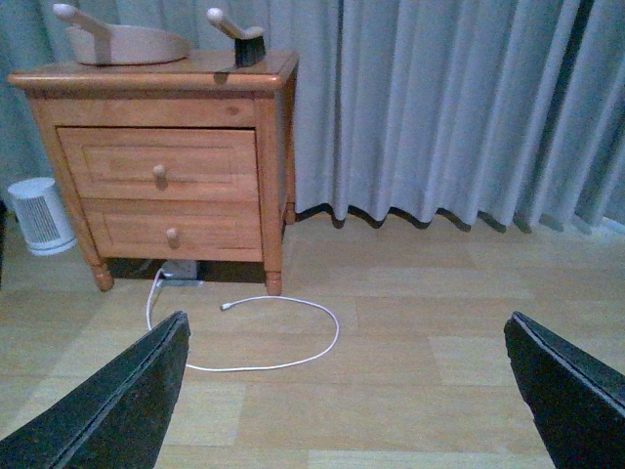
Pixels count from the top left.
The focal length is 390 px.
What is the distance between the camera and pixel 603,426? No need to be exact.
Estimated at 3 inches.
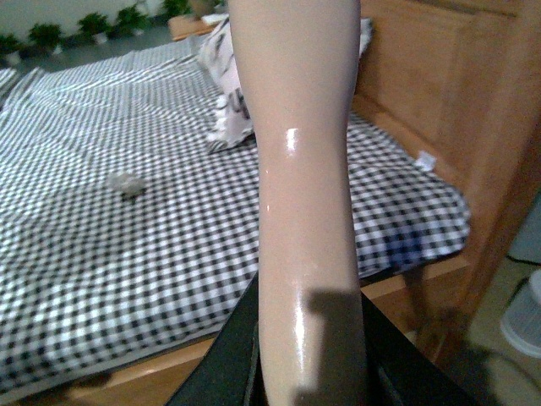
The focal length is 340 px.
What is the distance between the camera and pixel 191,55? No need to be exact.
Estimated at 51 inches.
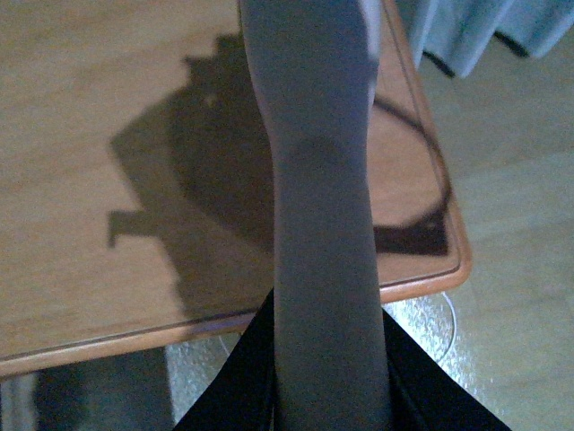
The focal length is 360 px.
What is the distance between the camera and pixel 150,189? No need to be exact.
Estimated at 8 inches.
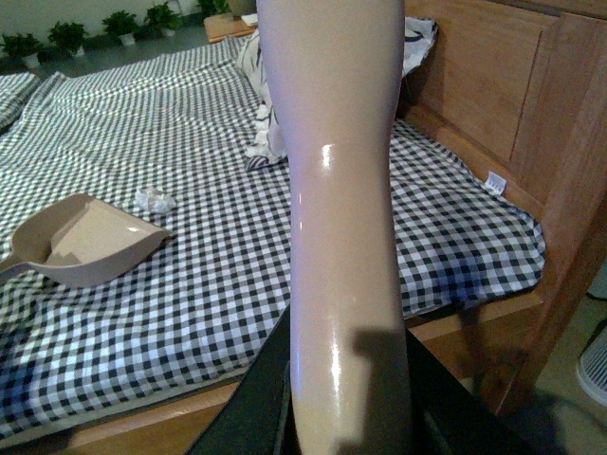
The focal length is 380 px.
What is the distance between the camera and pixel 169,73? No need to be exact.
Estimated at 52 inches.
